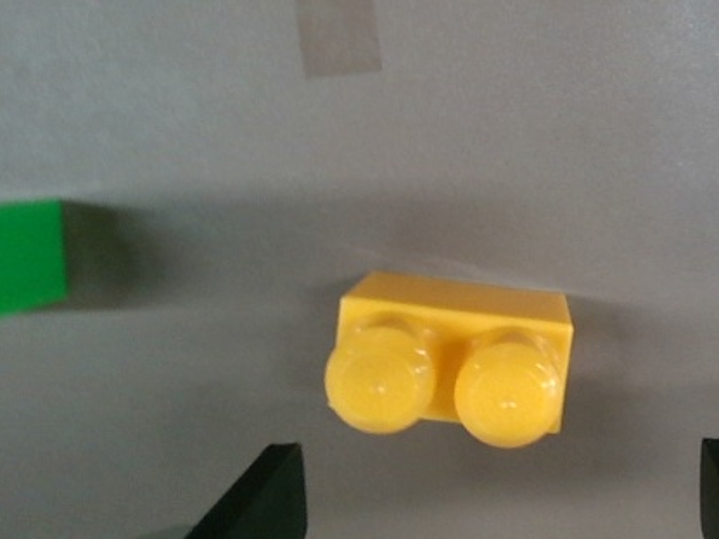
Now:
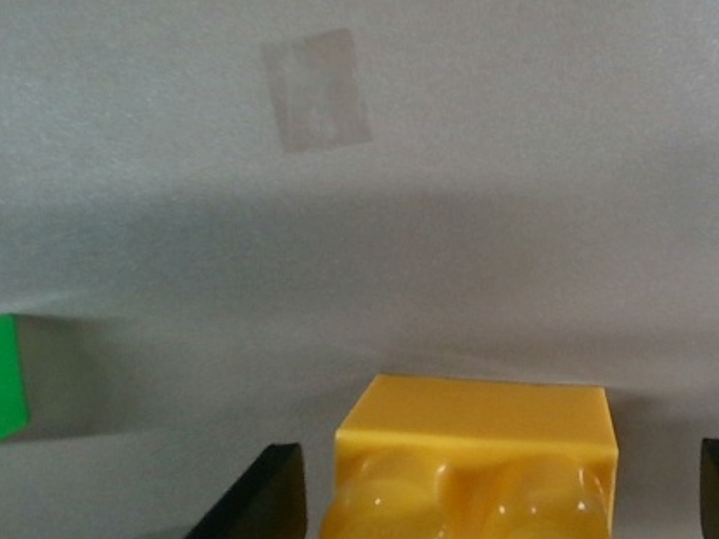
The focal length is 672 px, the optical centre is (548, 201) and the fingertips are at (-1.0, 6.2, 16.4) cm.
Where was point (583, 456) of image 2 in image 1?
[542, 331]
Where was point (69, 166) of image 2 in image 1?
[117, 74]
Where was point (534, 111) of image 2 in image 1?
[521, 55]
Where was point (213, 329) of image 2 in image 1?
[234, 223]
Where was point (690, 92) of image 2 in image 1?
[652, 48]
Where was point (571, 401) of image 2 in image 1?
[536, 298]
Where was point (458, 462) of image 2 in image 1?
[441, 328]
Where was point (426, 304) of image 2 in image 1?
[418, 214]
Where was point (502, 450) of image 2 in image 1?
[477, 321]
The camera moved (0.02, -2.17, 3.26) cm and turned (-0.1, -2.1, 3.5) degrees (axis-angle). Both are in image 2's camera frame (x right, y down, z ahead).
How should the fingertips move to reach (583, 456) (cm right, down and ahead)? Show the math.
In image 1: (542, 331)
Lens distortion: small
Without the rotation = (542, 331) rotated by (0.1, 2.1, -3.5) degrees = (575, 329)
Parallax in y = 329 − 456 = -127 px
Pixels from centre = 329 − 201 = 128 px
Depth = (focal length × move down − pixels from centre × move ahead) ÷ parallax = (672 × (-2.17) − 128 × 3.26) ÷ (-127) = (-1458.24 − 417.28) ÷ (-127) = -1875.52 ÷ (-127) = 14.8 cm
Right of the camera = (x − centre x) × depth ÷ focal length = (583 − 548) × 14.8 ÷ 672 = 0.8 cm
Down from the camera = (y − centre y) × depth ÷ focal length = (456 − 201) × 14.8 ÷ 672 = 5.6 cm
Offset = (right, down, depth) − fingertips = (0.8, 5.6, 14.8) − (-1.0, 6.2, 16.4) = (1.8, -0.6, -1.6) cm
If I closed now, would that point be between the fingertips? yes
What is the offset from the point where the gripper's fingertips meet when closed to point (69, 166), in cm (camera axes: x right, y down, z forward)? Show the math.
In image 1: (117, 74)
Lens distortion: small
Without the rotation = (117, 74) rotated by (0.1, 2.1, -3.5) degrees = (144, 101)
Parallax in x = 144 − 69 = 75 px
Pixels from centre = 144 − 548 = -404 px
Depth = (focal length × move right − pixels from centre × move ahead) ÷ parallax = (672 × 0.02 − (-404) × 3.26) ÷ 75 = (13.44 − (-1317.04)) ÷ 75 = 1330.48 ÷ 75 = 17.7 cm
Right of the camera ≈ -12.8 cm
Down from the camera ≈ -0.9 cm
Offset = (right, down, depth) − fingertips = (-12.8, -0.9, 17.7) − (-1.0, 6.2, 16.4) = (-11.8, -7.1, 1.3) cm
If I closed now, would that point be between the fingertips? no
